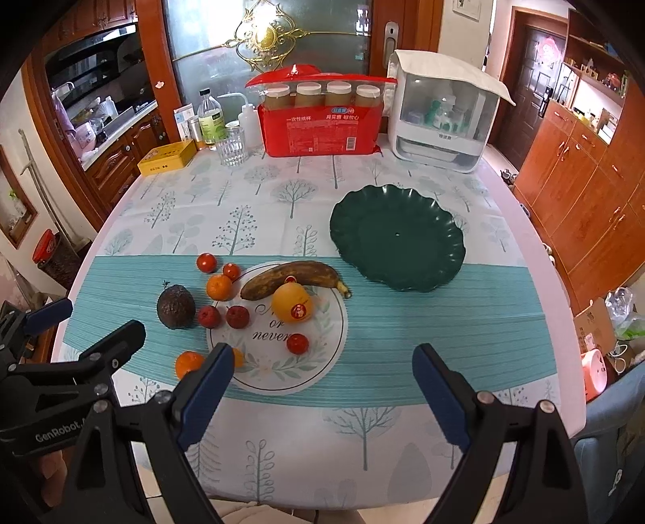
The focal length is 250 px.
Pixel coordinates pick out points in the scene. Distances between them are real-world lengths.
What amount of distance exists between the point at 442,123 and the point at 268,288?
54.2 centimetres

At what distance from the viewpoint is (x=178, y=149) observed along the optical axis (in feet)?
1.844

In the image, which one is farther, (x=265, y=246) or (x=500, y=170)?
(x=500, y=170)

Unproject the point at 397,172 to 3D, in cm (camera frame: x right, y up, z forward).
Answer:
(17.9, 25.4, 53.9)

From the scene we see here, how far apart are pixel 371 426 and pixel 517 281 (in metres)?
0.380

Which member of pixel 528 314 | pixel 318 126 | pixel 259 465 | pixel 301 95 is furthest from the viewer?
pixel 318 126

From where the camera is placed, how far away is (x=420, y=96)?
42.1 centimetres

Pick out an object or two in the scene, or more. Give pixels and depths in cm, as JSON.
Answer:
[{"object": "avocado", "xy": [175, 306], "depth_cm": 29.3}, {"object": "white printed plate", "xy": [323, 355], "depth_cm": 31.4}, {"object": "empty dark green scalloped plate", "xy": [397, 238], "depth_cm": 41.2}, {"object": "brown banana", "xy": [290, 278], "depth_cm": 34.6}]

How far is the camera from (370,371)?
301mm

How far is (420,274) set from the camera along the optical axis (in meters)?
0.369

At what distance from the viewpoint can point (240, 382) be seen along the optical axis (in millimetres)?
291

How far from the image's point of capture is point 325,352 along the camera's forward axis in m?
0.316

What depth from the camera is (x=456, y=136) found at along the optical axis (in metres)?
0.459

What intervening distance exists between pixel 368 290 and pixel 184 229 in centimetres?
38.0

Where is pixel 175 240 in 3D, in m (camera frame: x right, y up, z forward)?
(-0.297, 0.073, 0.426)

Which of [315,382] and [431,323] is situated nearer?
[315,382]

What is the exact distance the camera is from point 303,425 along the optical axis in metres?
0.263

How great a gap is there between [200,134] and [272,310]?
2.087ft
